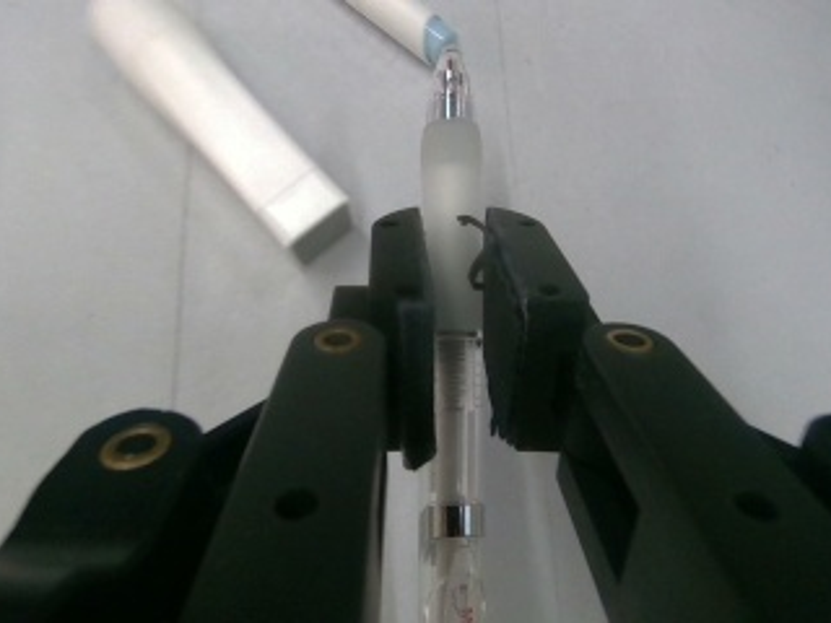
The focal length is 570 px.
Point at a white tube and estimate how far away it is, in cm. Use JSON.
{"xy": [159, 48], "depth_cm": 14.2}
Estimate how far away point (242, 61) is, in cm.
16.7
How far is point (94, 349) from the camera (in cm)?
14.6
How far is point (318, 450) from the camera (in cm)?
6.1
